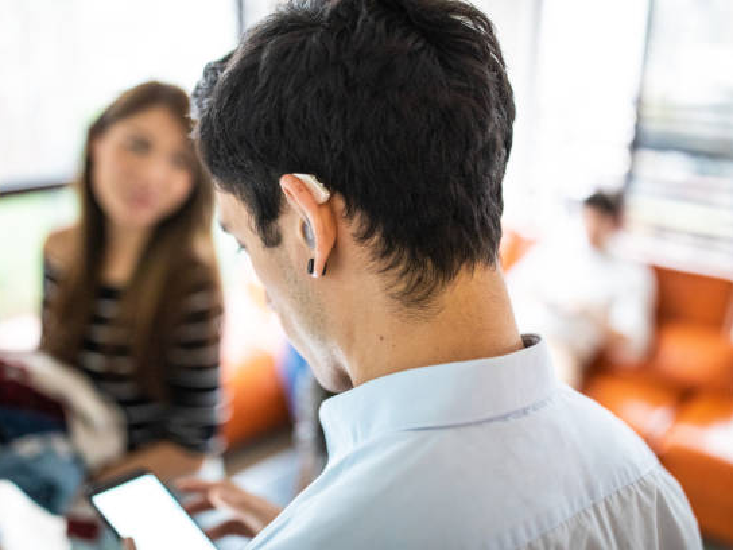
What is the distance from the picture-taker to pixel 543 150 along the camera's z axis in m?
5.20

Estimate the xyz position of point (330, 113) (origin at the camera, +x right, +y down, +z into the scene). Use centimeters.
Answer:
(-3, -15, 67)

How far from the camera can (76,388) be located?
4.84 ft

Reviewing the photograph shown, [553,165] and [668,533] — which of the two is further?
[553,165]

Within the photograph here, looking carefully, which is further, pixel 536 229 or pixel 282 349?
pixel 536 229

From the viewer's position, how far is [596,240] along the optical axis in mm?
3217

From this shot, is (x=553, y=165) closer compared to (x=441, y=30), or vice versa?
(x=441, y=30)

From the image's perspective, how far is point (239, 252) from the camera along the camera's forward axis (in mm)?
903

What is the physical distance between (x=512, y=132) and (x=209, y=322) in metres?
0.99

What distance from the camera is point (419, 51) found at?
26.6 inches

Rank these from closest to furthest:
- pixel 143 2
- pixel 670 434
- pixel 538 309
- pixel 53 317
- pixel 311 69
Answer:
1. pixel 311 69
2. pixel 53 317
3. pixel 670 434
4. pixel 538 309
5. pixel 143 2

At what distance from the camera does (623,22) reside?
465 cm

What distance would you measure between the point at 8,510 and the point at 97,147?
158cm

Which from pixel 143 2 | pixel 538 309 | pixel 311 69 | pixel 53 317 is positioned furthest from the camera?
pixel 143 2

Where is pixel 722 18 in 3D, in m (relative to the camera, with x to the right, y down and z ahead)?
(2.18, -1.57, 4.44)

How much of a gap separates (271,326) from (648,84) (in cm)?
297

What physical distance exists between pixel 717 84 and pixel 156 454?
169 inches

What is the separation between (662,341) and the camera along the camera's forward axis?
10.2 ft

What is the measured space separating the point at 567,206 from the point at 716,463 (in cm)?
290

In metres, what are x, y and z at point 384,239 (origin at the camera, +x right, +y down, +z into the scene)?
(0.02, -0.03, 0.69)

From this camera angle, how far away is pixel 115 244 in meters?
1.72

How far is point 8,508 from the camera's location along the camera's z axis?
2.55 meters

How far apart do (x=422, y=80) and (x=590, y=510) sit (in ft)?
1.39
